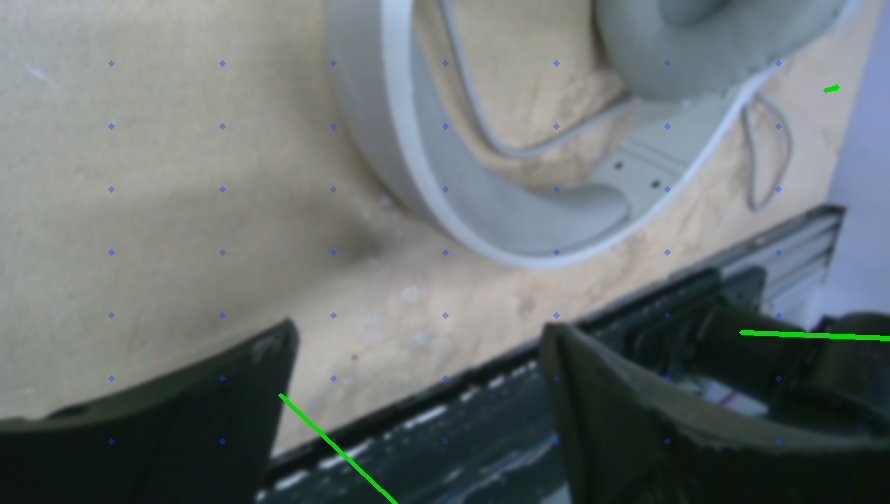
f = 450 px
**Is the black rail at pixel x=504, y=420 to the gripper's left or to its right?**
Right.

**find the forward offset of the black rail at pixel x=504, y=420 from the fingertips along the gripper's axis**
24 mm.

